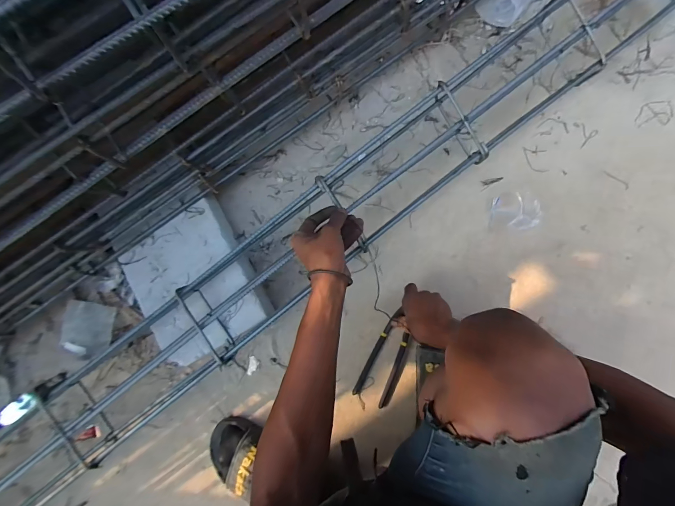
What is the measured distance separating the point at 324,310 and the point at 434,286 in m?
0.313

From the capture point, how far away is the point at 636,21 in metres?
0.617

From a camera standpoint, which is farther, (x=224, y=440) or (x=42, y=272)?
(x=224, y=440)

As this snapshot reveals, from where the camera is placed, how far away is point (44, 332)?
24.78 inches

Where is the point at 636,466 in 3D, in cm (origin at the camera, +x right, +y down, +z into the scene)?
(21.0, 15.0, 22.1)

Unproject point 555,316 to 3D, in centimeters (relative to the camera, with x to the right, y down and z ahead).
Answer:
(40.8, 11.8, 58.9)

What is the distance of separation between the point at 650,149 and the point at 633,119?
0.068 m

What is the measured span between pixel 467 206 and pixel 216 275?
0.489 meters

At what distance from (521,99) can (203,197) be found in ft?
2.182

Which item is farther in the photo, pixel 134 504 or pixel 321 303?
pixel 134 504

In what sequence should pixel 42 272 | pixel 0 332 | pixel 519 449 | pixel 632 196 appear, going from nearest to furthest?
1. pixel 519 449
2. pixel 42 272
3. pixel 0 332
4. pixel 632 196

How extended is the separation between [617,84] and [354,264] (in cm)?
63.5

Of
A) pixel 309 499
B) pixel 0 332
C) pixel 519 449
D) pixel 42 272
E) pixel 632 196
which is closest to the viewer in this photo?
pixel 519 449

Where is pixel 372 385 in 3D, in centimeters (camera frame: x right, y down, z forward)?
(6.6, 24.9, 59.3)

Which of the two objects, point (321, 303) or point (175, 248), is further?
point (175, 248)

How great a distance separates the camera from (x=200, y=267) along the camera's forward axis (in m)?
0.572

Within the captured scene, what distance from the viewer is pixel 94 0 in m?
0.410

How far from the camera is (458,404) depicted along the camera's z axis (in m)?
0.217

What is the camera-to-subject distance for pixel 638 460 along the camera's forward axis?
0.729 ft

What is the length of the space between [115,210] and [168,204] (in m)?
0.093

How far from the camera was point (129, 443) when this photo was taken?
608mm

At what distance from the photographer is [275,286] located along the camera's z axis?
2.047 ft

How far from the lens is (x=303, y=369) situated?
363 mm
